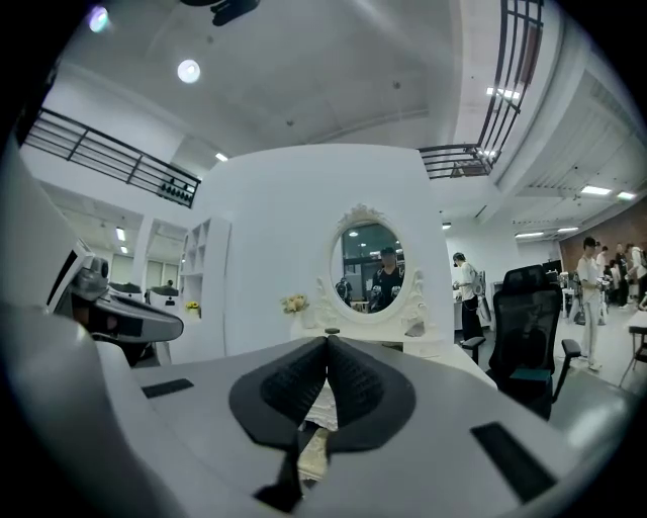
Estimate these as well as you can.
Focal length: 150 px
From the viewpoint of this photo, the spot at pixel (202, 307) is 1.29 m away.
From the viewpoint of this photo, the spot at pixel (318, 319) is 0.94 m away.
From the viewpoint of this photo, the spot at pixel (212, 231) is 1.47 m away.
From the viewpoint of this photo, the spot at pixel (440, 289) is 0.71 m away.
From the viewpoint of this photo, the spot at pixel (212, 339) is 1.32 m away.
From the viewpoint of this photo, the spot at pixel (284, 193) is 1.32 m away.
